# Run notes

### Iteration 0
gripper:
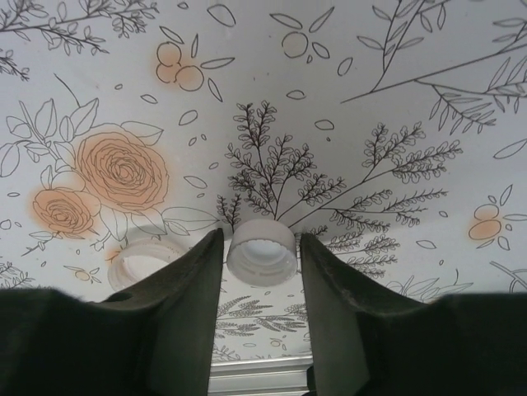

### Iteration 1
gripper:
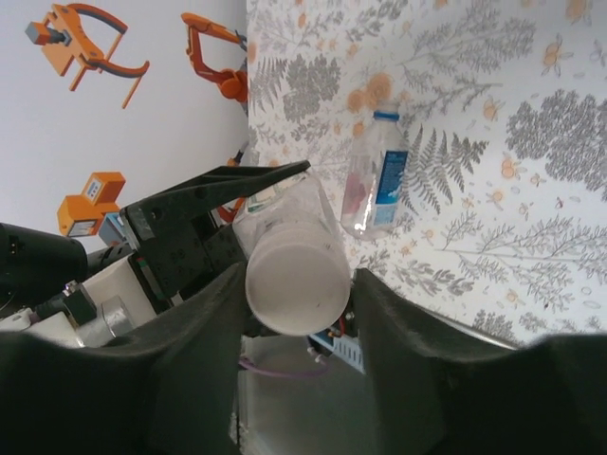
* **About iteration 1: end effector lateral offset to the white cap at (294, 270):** left by 0.2 centimetres
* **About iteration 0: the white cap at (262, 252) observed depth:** 14.4 centimetres
